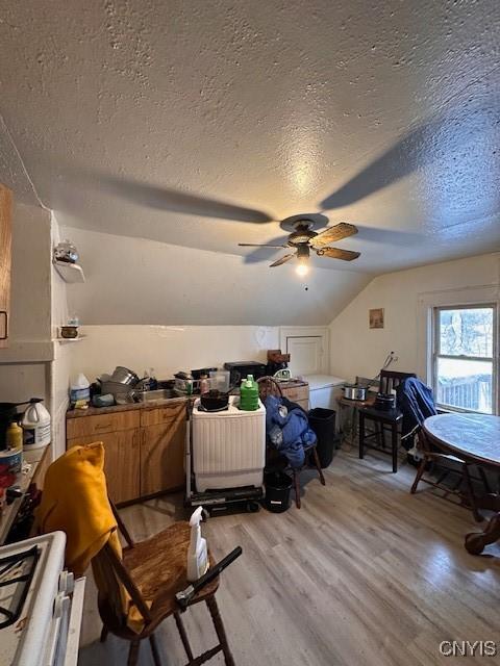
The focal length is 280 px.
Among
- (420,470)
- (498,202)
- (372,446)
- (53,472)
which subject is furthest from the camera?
(372,446)

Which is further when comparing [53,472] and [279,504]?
[279,504]

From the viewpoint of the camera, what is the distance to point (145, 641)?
4.67ft

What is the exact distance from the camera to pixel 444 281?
3.16m

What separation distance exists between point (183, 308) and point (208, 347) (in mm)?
667

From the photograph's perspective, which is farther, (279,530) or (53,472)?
(279,530)

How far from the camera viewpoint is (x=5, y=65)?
0.79 meters

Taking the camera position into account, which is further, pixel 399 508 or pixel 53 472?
pixel 399 508

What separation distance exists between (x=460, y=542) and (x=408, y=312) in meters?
2.38

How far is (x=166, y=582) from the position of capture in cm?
118

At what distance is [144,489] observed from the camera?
255 cm

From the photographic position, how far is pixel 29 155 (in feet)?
3.97

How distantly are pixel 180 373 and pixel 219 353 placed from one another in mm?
639

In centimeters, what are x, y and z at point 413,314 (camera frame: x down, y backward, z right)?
(-23, -346, 205)

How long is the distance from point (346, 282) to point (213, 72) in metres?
3.29

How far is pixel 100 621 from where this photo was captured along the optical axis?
1496 millimetres

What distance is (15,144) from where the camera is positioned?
113 cm

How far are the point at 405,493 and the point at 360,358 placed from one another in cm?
192

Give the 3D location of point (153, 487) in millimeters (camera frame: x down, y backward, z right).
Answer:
(1451, -2588, -904)

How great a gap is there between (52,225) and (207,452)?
194 centimetres

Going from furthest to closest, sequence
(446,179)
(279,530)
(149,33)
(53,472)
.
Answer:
(279,530), (446,179), (53,472), (149,33)

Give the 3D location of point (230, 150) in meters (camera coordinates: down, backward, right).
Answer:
(-0.78, -1.18, -0.08)

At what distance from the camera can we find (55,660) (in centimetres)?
67
